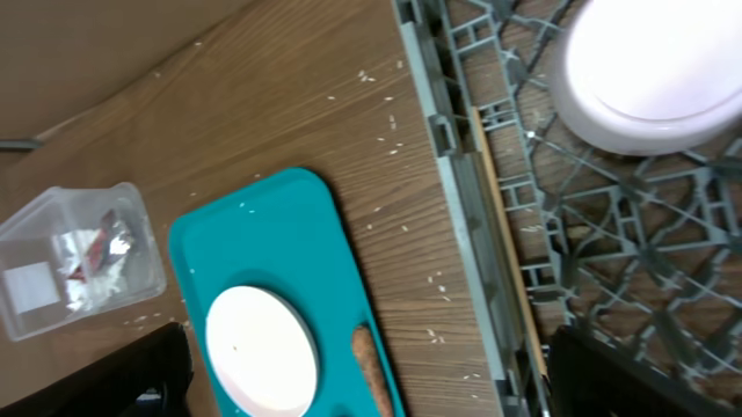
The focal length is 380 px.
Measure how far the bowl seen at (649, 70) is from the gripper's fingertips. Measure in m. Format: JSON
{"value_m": 0.216}
